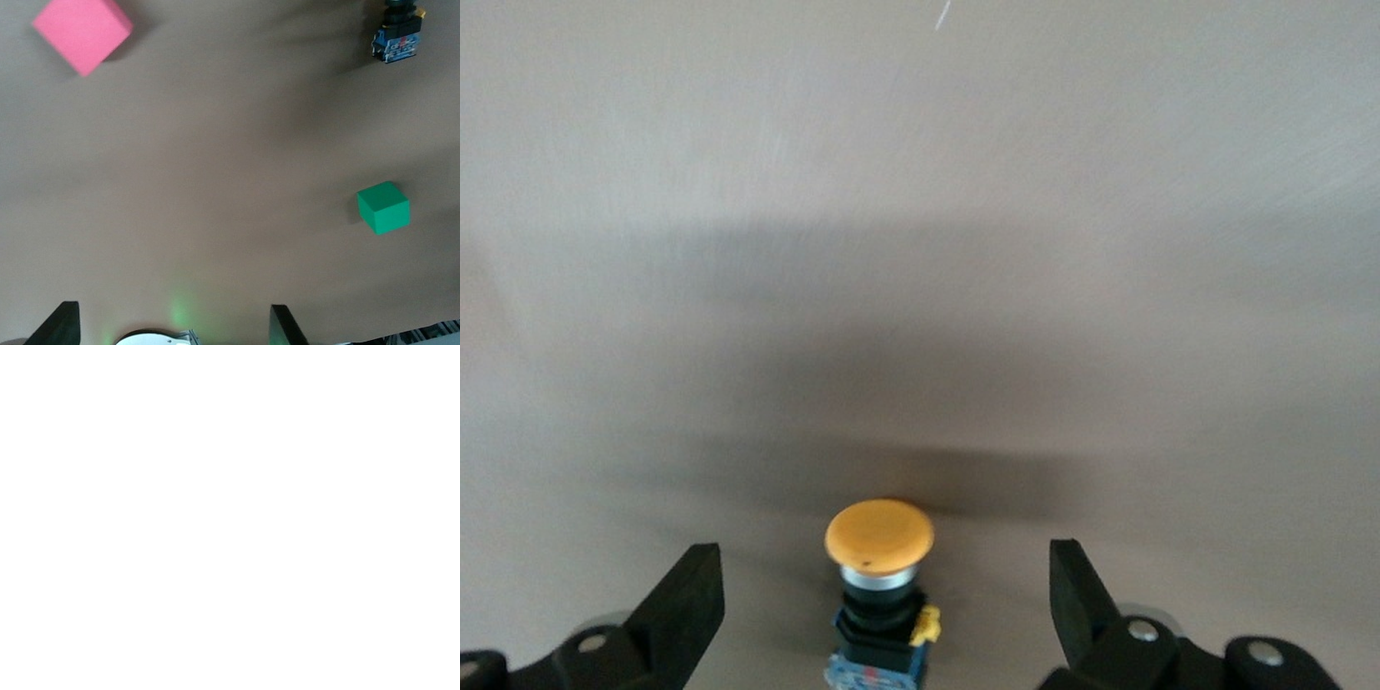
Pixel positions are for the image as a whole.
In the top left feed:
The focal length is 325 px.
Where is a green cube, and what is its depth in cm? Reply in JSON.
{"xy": [384, 207], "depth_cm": 45.3}
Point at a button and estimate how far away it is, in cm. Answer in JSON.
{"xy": [397, 39], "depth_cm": 34.0}
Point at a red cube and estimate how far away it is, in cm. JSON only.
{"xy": [83, 31], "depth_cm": 28.3}
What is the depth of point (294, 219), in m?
0.511
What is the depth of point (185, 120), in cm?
40.1
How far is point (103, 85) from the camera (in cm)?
36.7
